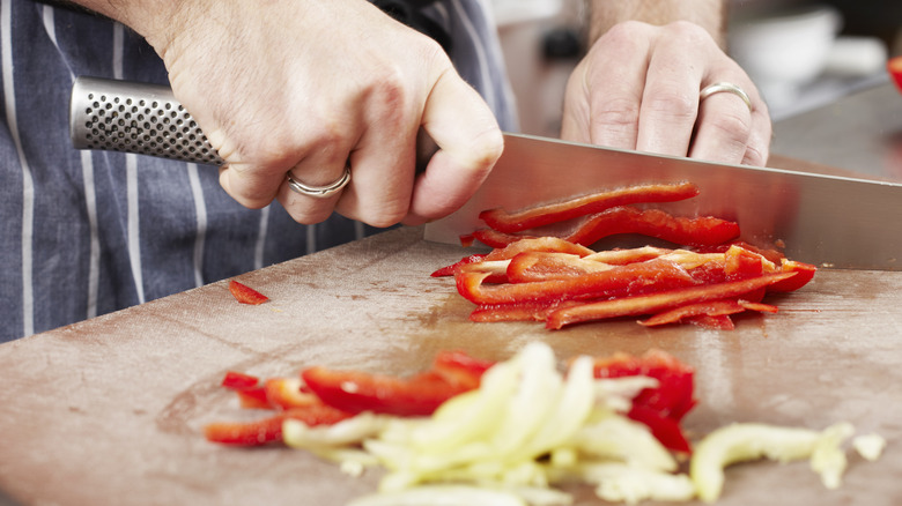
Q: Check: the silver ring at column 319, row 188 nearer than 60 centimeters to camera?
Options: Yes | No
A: Yes
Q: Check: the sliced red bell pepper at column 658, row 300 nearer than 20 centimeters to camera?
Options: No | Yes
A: No
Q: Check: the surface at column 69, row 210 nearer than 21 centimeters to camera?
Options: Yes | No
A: No
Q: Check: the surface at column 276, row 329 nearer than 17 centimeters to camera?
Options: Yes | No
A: No
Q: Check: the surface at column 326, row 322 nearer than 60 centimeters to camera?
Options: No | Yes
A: Yes
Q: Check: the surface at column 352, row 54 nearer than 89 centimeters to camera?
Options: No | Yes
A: Yes
